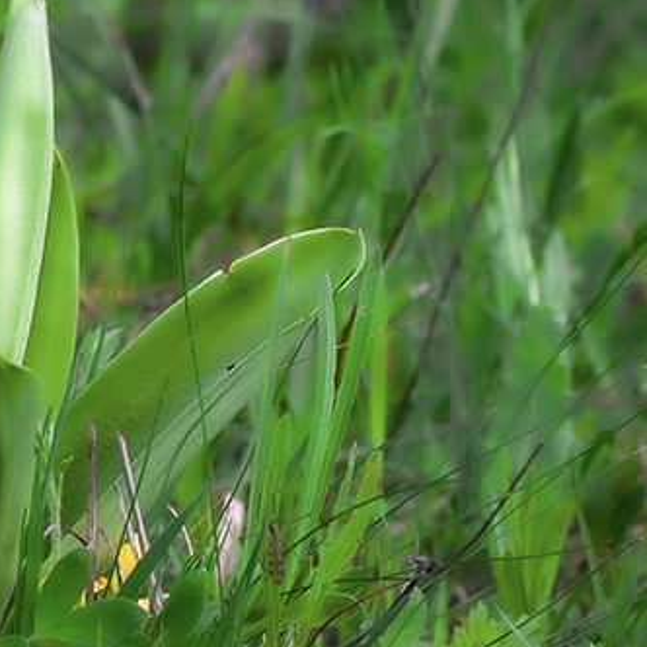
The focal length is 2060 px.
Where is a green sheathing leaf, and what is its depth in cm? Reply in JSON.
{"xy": [197, 369], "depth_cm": 42.2}
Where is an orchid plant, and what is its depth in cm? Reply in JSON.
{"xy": [2, 289], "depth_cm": 41.4}
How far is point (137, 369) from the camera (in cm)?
42.8
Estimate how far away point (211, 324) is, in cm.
43.0
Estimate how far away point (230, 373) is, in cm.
43.0
